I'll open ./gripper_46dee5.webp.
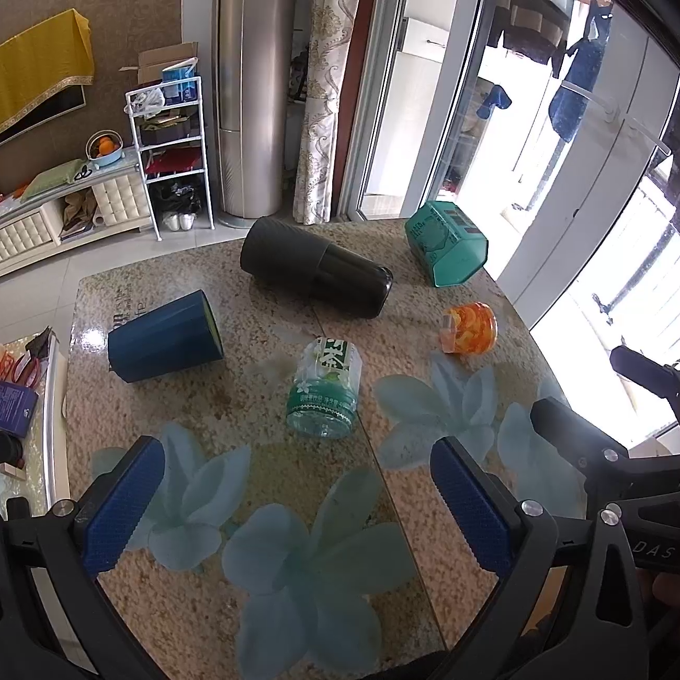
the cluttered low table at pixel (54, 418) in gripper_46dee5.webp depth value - 621 millimetres.
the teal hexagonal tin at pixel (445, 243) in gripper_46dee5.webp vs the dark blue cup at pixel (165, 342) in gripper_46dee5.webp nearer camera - The dark blue cup.
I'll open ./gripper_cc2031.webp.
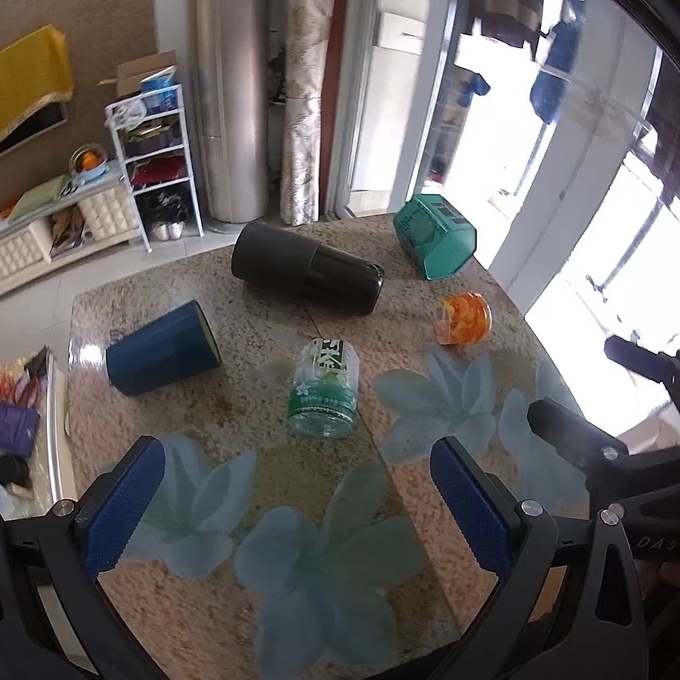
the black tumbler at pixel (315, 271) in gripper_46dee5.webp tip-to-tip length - 180 millimetres.
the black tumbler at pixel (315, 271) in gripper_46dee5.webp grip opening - 76 millimetres.
